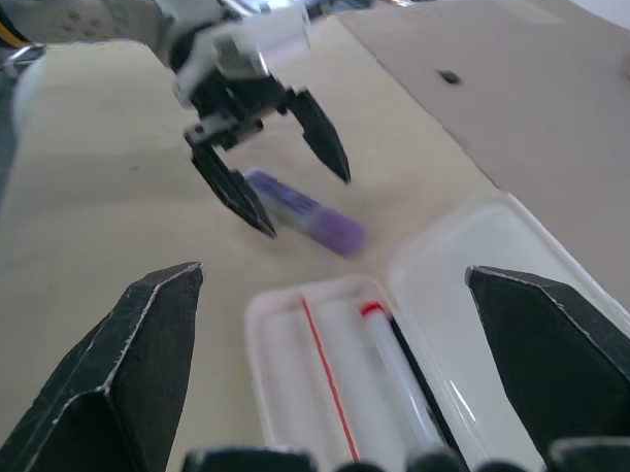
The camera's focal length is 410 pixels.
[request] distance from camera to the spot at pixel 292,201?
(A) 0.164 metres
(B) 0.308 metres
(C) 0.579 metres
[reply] (B)
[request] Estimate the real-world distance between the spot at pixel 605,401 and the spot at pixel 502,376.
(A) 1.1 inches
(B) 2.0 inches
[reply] (A)
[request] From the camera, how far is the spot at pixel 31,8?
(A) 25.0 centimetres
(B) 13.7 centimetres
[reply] (A)
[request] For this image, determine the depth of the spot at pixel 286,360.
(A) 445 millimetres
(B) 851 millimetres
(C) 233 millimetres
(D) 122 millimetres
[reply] (C)
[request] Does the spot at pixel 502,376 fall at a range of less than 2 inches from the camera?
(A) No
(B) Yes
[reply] (A)
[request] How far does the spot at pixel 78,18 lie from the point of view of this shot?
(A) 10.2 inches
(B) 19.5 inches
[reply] (A)
